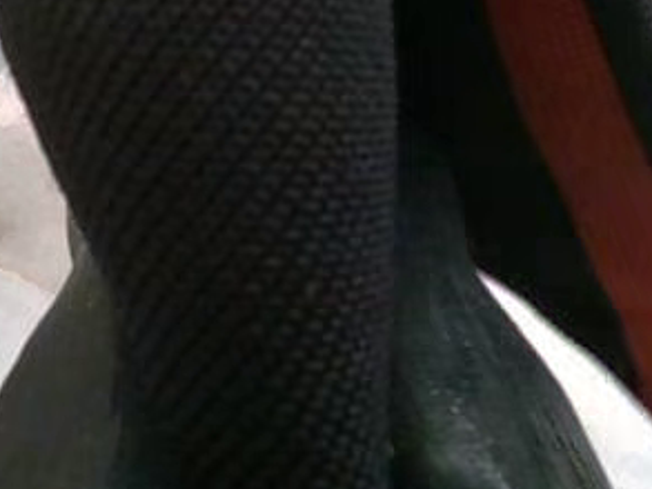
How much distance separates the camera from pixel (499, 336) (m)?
0.071
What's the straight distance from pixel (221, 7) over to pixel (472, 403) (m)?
0.033
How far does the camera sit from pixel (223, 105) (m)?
0.053
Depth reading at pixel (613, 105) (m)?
0.078
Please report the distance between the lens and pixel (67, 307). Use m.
0.072
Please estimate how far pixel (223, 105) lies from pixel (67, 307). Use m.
0.028
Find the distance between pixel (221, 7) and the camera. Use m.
0.051
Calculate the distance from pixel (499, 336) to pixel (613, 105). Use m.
0.022
